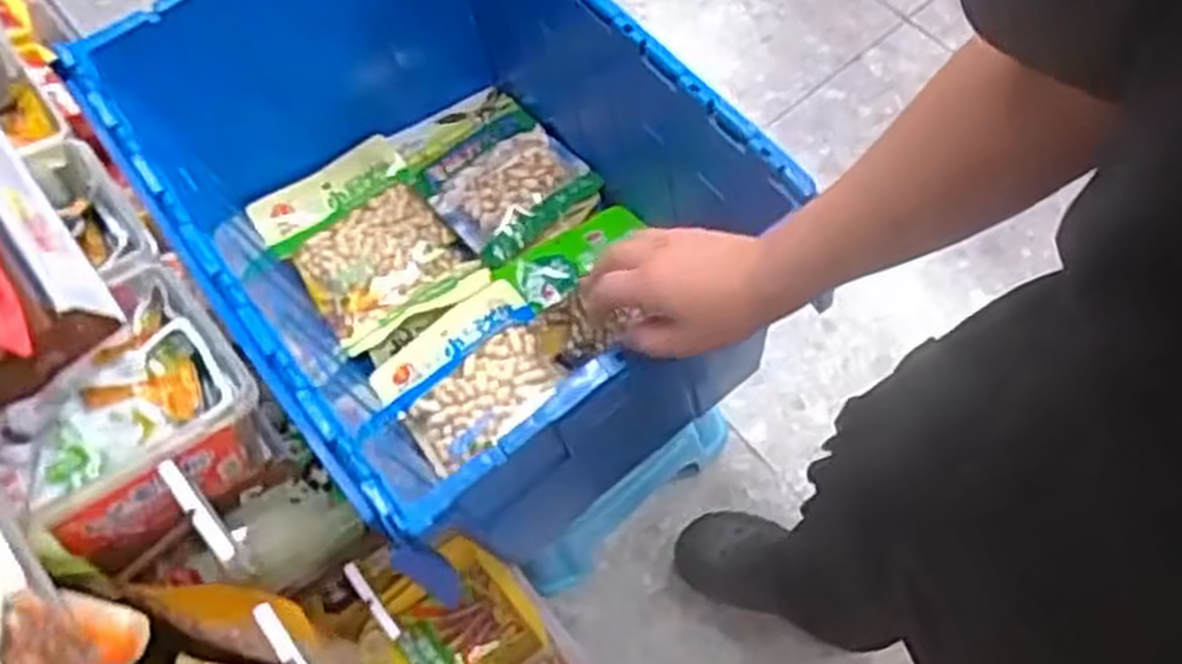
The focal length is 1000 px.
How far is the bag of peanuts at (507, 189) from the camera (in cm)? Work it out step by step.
Opposite edges: (452, 107), (571, 225)
Actual span: about 19.1 cm
Apparent span = sqrt((571 - 452)^2 + (225 - 107)^2) = 168 px
Distance from the camera = focal length * actual span / apparent span = 1000 * 19.1 / 168 = 113.7 cm
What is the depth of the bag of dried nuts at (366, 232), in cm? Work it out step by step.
Opposite edges: (317, 170), (418, 315)
Actual span: about 18.9 cm
Apparent span = sqrt((418 - 317)^2 + (315 - 170)^2) = 177 px
Distance from the camera = focal length * actual span / apparent span = 1000 * 18.9 / 177 = 106.8 cm
